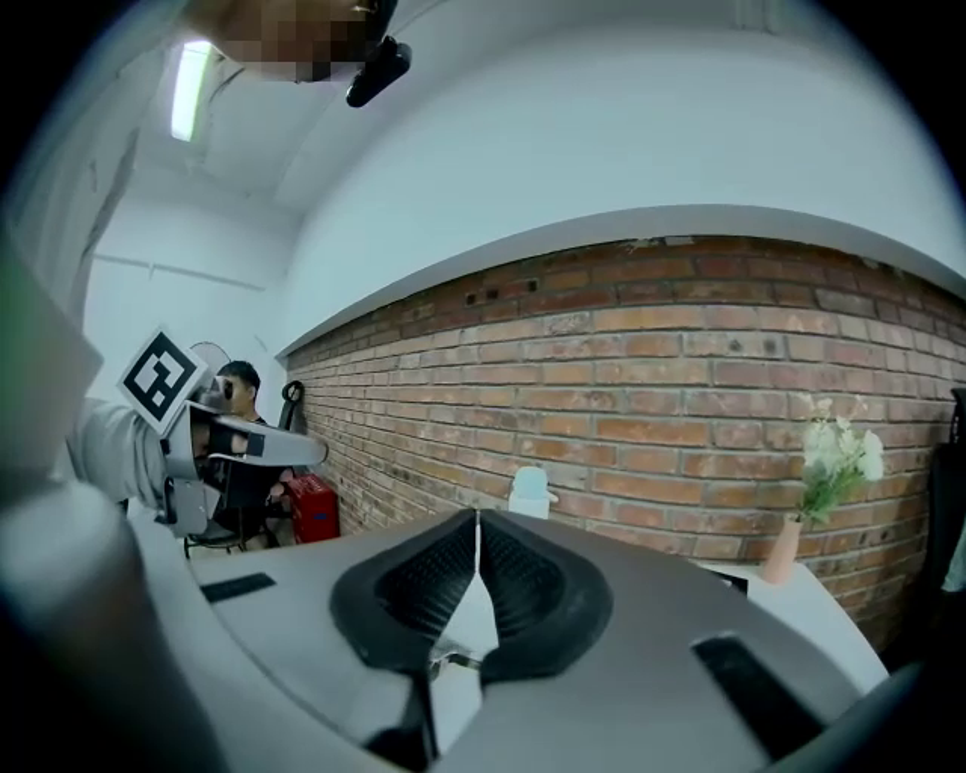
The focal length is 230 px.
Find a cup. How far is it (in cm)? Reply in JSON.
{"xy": [530, 492], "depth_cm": 41.5}
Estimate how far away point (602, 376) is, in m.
0.452
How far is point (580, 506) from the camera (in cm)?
44.8
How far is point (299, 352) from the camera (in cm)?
165.7
